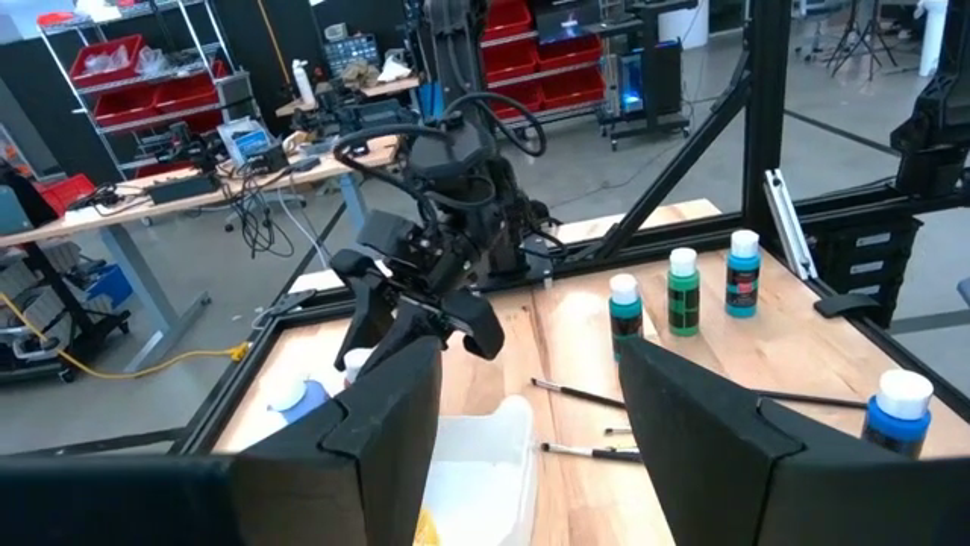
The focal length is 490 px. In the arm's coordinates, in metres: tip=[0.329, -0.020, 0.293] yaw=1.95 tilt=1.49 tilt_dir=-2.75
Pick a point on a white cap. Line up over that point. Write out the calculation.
White cap: at (904, 395)
Where the gripper would land: below the picture
Gap right in the picture ≈ 0.230 m
Gap up in the picture ≈ 0.168 m
Picture right, in the arm's axes = (cos(yaw), sin(yaw)) = (cos(1.95), sin(1.95)) = (-0.370, 0.929)
Picture up, in the arm's axes = (-sin(yaw), cos(yaw)) = (-0.929, -0.370)
Move = gap right × picture right + gap up × picture up = 0.230 × (-0.370, 0.929) + 0.168 × (-0.929, -0.370) = (-0.241, 0.152) m
Target = tip + move = (0.329, -0.020) + (-0.241, 0.152) = (0.088, 0.132) m
Length of the move = √((-0.241)² + 0.152²) = 0.285 m
Lined up before moving (within 0.02 m)? 0.285 ≥ 0.02, so no
